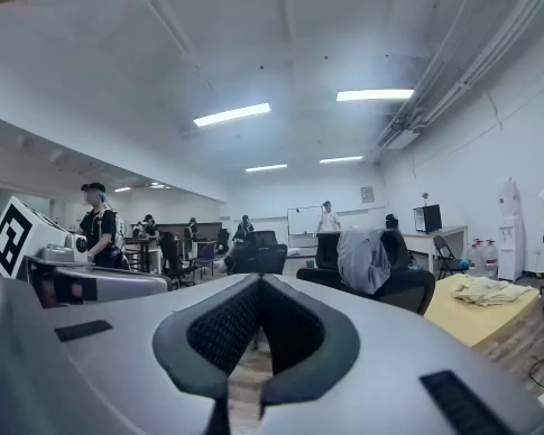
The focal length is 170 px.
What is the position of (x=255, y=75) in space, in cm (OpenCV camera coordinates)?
(-26.2, -238.8, 227.0)

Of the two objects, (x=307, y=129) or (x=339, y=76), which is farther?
(x=307, y=129)

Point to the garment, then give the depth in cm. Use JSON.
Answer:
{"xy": [363, 260], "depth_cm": 43.3}

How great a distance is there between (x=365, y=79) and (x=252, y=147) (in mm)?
3284

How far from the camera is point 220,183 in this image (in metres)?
5.434

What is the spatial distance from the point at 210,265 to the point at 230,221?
1917mm

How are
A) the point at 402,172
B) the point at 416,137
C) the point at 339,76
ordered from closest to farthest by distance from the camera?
the point at 339,76 < the point at 416,137 < the point at 402,172

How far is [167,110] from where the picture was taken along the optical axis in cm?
271.5

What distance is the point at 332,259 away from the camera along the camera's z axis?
2.139 feet

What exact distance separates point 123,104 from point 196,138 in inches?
78.98

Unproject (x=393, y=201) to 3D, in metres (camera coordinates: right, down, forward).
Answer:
(3.657, -0.396, 4.548)

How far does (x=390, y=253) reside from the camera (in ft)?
1.723

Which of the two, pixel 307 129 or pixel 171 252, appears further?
pixel 307 129

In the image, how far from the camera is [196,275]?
365.1 cm

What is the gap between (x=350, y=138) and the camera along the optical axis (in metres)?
4.276

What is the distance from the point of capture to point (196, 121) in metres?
2.229

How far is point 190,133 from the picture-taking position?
363.2cm

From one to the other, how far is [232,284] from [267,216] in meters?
5.345
